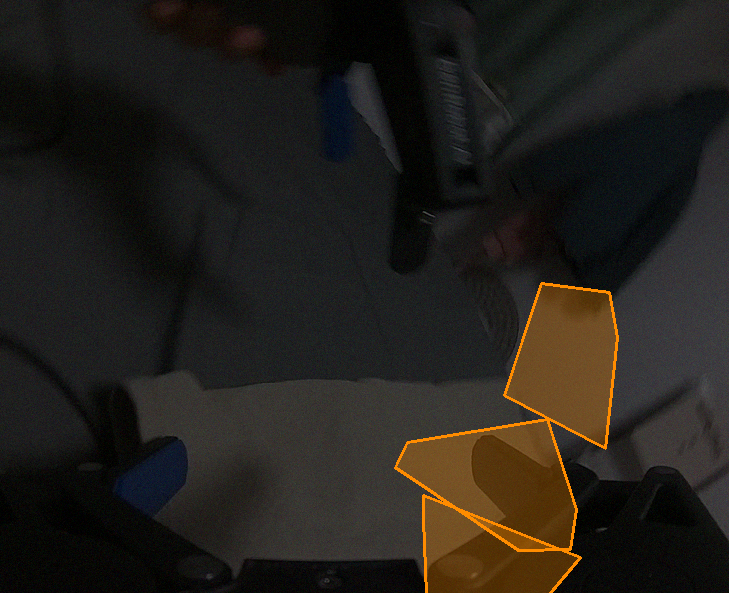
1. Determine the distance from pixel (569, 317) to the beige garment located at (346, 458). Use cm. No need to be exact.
160 cm.
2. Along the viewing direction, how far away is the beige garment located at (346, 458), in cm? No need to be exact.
23 cm.
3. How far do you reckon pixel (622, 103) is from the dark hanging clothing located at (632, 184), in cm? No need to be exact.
47 cm.
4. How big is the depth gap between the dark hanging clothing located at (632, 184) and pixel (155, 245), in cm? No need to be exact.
99 cm.
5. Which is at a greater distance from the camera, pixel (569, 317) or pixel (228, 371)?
Pixel (569, 317).
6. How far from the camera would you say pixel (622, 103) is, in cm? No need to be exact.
140 cm.
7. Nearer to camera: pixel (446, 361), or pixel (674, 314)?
Pixel (446, 361).
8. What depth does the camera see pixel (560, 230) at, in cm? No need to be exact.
127 cm.
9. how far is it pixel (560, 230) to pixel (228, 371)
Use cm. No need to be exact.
129 cm.
